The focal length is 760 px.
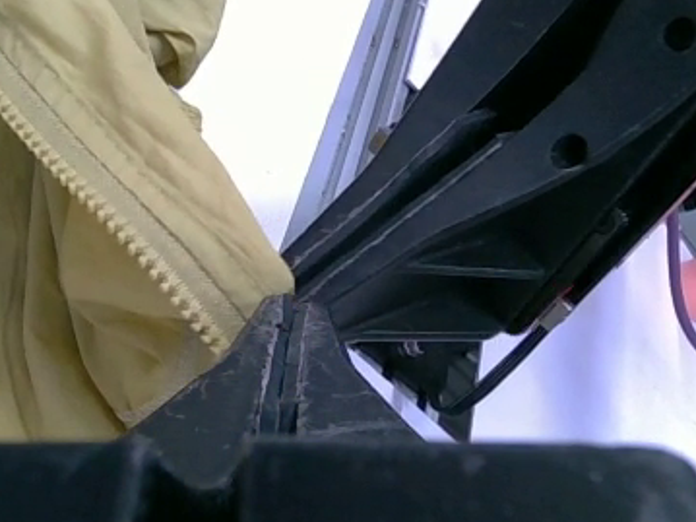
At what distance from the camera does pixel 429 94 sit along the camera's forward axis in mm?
180

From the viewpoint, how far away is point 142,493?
0.134 ft

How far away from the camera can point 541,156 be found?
16.7cm

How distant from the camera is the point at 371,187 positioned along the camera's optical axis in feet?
0.577

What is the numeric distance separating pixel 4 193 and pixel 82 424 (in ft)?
0.274

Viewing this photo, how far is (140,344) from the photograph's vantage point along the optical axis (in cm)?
23.1

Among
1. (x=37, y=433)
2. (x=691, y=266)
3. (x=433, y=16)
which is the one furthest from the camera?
(x=691, y=266)

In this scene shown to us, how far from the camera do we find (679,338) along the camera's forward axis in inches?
29.81

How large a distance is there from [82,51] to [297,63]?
0.876 ft

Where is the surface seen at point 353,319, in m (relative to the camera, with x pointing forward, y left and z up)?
(0.178, -0.001, -0.013)

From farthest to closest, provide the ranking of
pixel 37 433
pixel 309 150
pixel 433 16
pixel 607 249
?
pixel 433 16, pixel 309 150, pixel 37 433, pixel 607 249

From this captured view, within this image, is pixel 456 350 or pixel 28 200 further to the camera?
pixel 456 350

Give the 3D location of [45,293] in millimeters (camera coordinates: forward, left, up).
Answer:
(256, 103, -11)

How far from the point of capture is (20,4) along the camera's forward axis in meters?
0.168

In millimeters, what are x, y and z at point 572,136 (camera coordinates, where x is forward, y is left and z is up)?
(167, -49, 27)

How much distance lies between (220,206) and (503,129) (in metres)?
0.069

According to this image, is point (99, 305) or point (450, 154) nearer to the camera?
point (450, 154)

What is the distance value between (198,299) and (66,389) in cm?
11.9

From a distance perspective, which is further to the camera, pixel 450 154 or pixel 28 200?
pixel 28 200

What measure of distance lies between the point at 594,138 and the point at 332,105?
0.291 m

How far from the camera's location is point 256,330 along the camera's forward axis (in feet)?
0.409

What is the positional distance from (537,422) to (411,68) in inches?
9.80

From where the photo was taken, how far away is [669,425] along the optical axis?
0.671 metres
